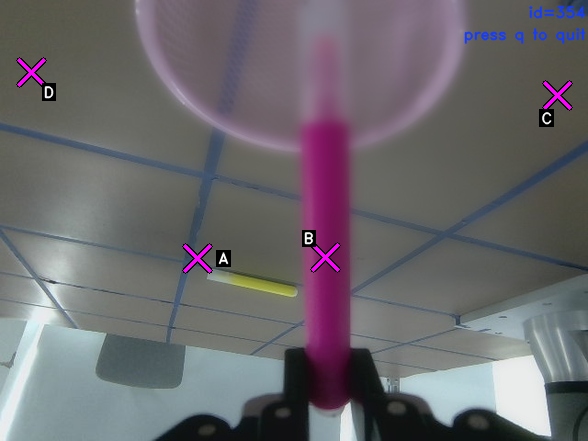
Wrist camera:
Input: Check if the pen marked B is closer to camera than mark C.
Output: Yes.
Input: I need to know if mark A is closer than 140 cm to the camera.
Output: Yes.
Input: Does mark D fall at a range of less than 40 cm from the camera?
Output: Yes.
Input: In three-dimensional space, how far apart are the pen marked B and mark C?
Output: 20.4 cm.
